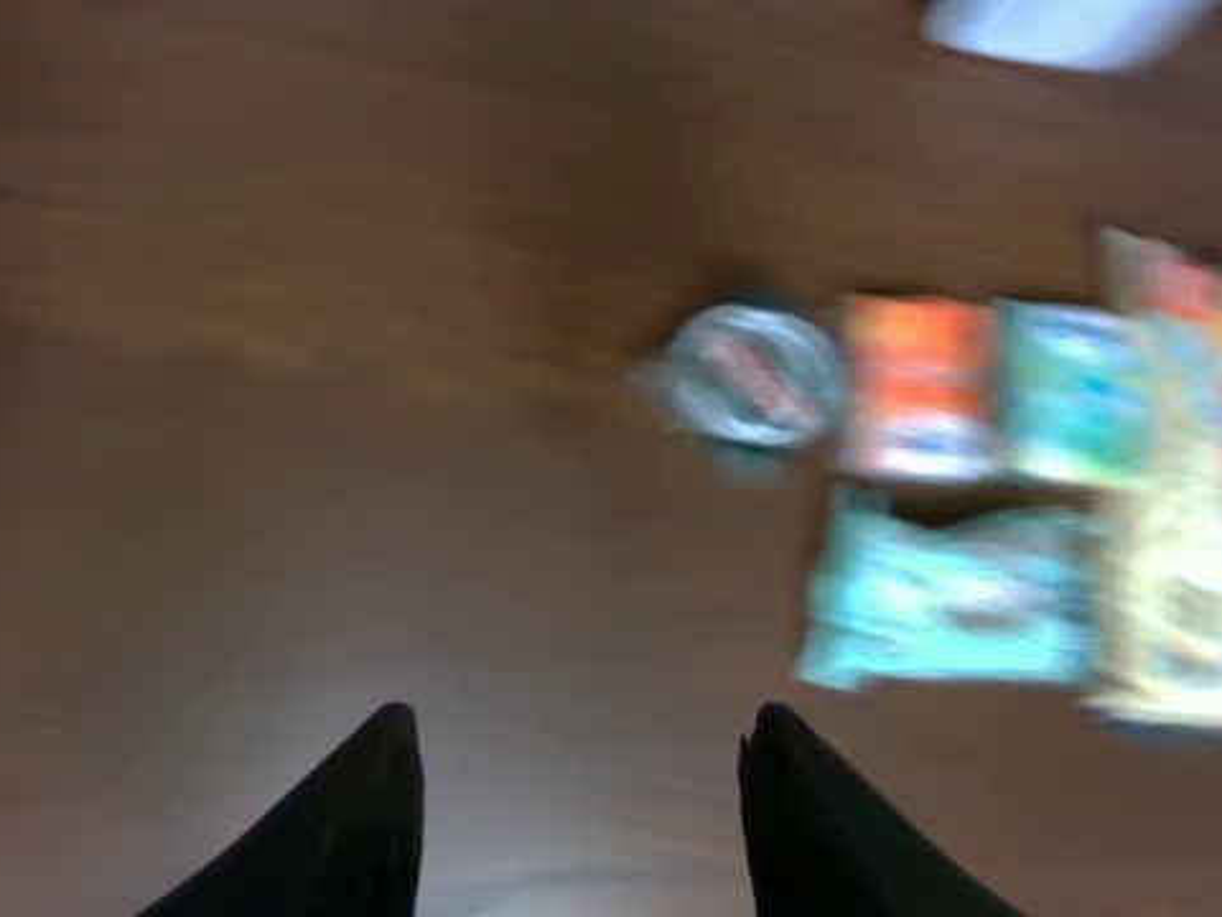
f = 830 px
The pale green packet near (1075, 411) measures 63 millimeters across.
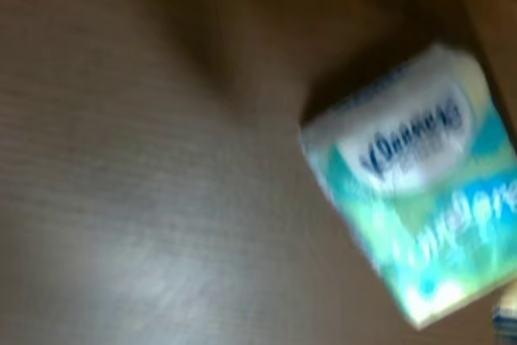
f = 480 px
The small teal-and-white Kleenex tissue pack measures 50 millimeters across.
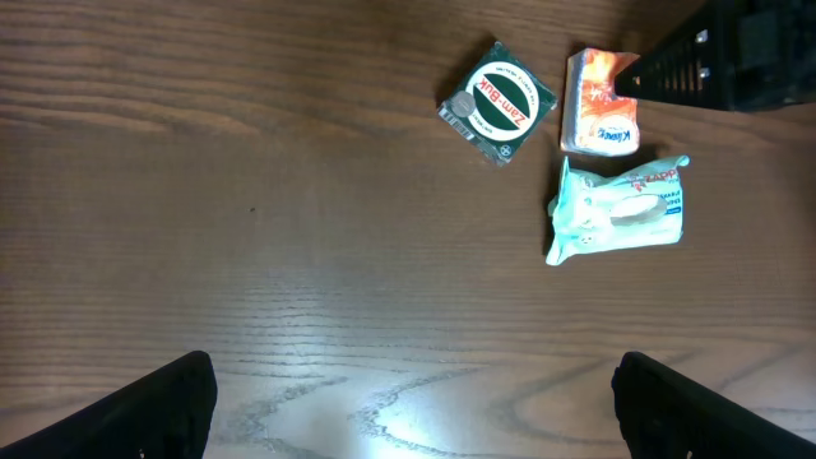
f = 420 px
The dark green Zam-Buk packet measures 62 millimeters across.
